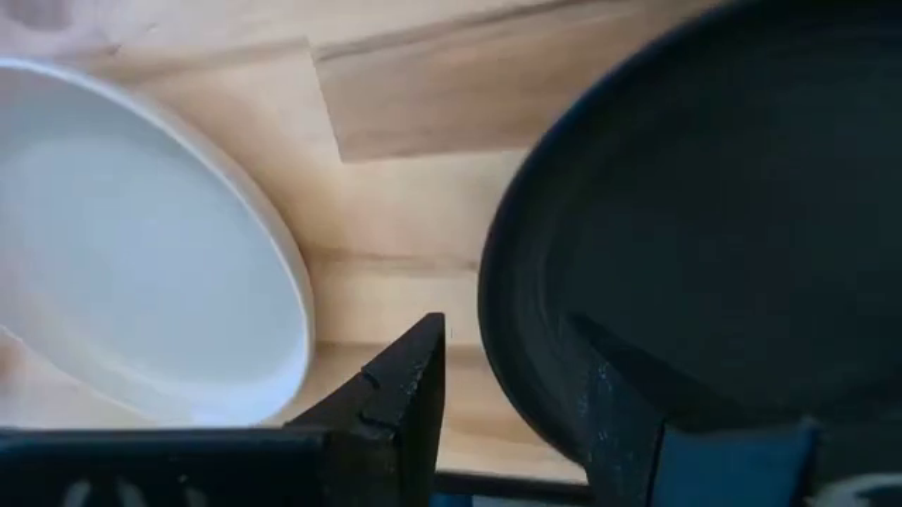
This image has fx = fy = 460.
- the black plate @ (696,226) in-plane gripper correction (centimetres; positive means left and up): [-6.8, 1.2]
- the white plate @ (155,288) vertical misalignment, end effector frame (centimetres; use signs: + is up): -3.9
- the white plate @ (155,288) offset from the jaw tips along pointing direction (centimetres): 11.0
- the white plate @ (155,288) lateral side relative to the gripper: left
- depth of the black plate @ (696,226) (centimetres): 15.0
